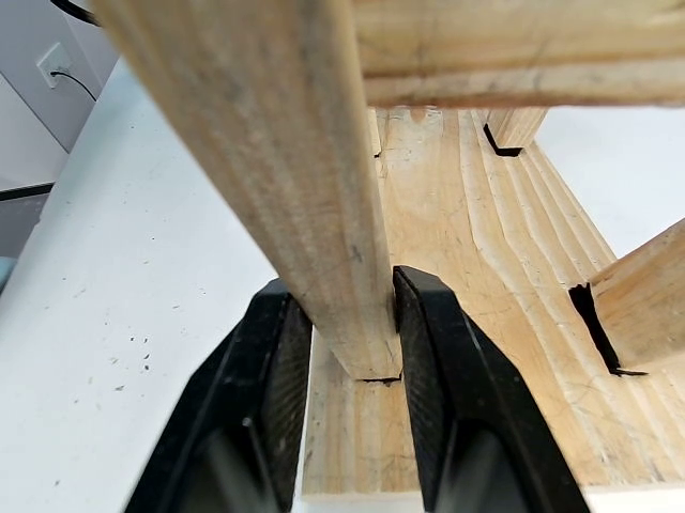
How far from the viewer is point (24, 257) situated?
0.187 metres

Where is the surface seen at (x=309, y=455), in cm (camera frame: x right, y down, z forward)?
(-1.3, 6.2, 10.7)

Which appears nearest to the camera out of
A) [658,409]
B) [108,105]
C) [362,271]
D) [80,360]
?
[362,271]

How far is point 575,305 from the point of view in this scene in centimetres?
13.6

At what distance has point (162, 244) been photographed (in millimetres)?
186

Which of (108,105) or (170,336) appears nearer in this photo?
(170,336)

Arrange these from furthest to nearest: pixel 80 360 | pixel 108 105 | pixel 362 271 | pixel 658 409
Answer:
pixel 108 105, pixel 80 360, pixel 658 409, pixel 362 271

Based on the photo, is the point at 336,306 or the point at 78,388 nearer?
the point at 336,306

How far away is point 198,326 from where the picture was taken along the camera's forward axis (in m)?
0.151

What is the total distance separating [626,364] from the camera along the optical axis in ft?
0.377

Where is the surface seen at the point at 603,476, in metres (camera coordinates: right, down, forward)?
(0.078, 0.064, 0.099)

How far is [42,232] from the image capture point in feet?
0.652

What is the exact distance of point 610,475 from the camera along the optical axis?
0.324 feet

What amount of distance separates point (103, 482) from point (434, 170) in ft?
0.706

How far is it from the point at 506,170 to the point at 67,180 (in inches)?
11.80

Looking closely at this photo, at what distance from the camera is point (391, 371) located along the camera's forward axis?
0.110 metres

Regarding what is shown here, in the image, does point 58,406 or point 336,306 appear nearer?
point 336,306

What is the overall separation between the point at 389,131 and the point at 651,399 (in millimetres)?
202

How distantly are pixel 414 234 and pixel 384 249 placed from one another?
0.352ft

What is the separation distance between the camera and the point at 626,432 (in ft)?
0.345

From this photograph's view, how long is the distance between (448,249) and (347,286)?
104 millimetres

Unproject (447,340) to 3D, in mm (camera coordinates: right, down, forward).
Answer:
(19, 14, 63)

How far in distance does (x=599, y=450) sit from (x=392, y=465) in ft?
0.218
